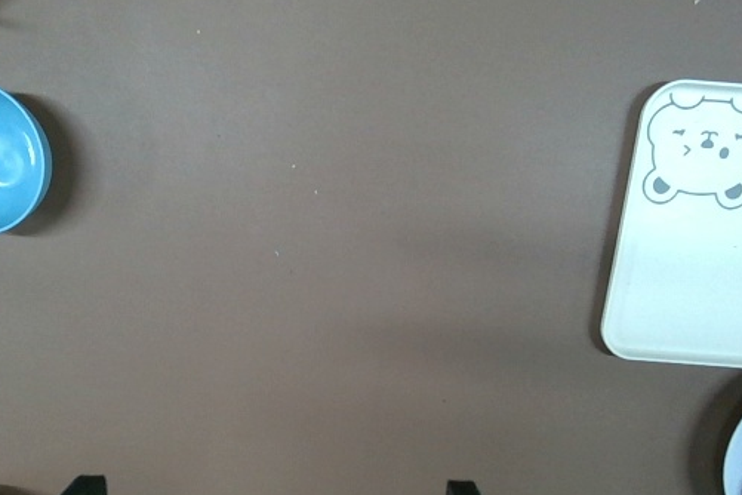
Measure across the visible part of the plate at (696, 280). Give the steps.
Physical span ≈ 27.1 cm
Edge pixels: (691, 362), (713, 81)
Span in the image = sqrt((713 - 691)^2 + (362 - 81)^2) = 282 px
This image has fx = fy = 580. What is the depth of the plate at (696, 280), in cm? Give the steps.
Depth = focal length * physical span / span in the image = 580 * 27.1 / 282 = 55.7 cm
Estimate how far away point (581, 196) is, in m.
0.552
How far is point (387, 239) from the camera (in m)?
0.564
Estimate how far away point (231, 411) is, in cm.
60.5
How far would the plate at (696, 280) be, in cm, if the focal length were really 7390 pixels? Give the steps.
Depth = focal length * physical span / span in the image = 7390 * 27.1 / 282 = 710.2 cm
